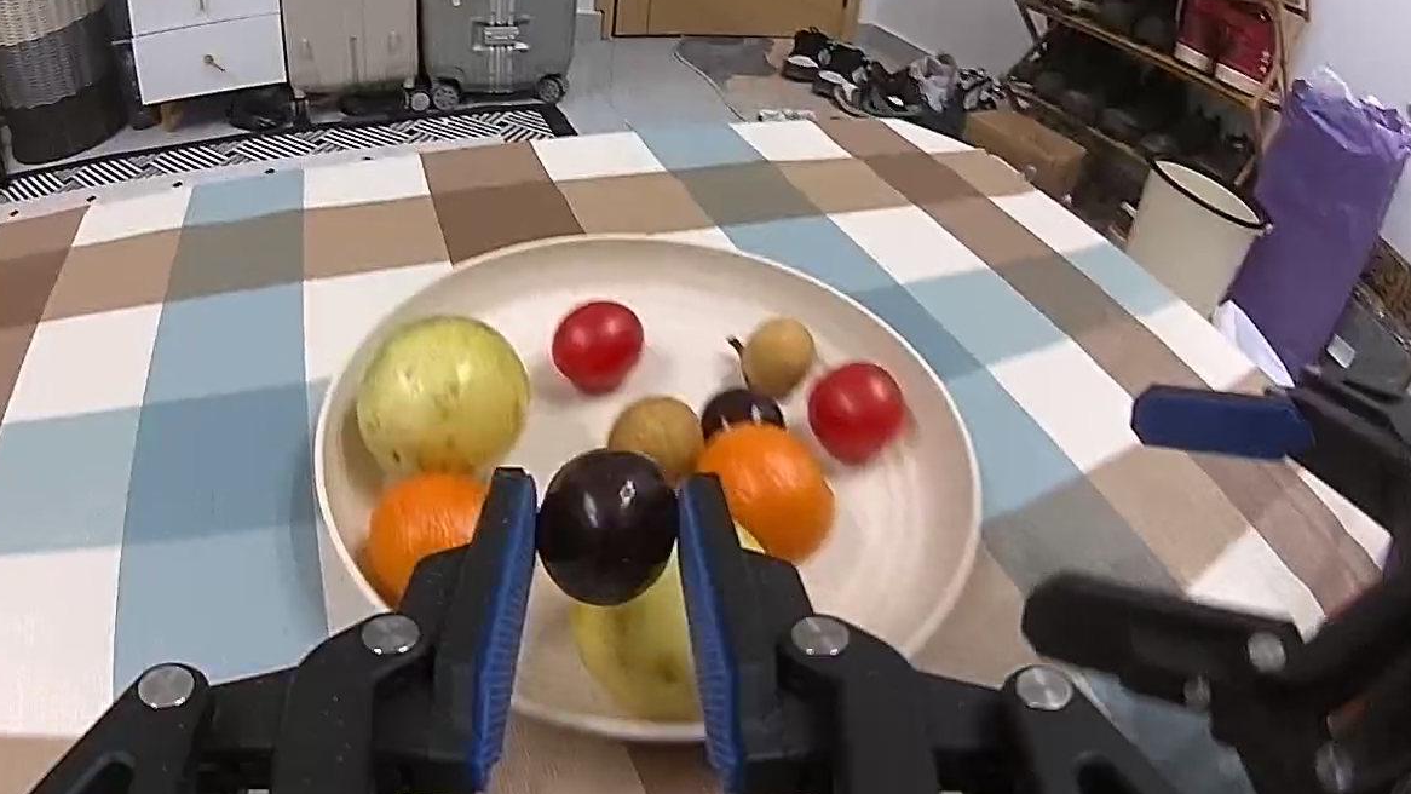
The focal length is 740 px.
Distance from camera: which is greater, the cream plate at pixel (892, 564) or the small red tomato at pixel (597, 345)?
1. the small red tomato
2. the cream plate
1
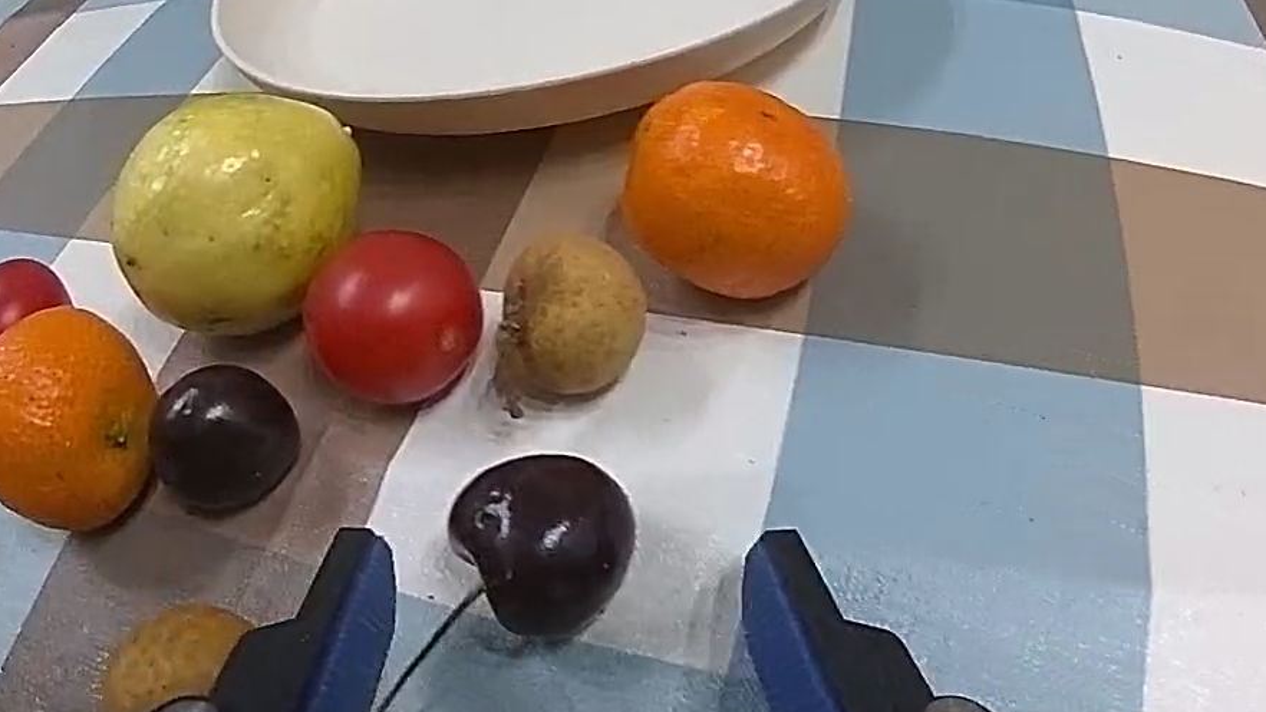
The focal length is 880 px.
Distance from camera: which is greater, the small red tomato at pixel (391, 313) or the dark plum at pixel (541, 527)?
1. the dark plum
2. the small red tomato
2
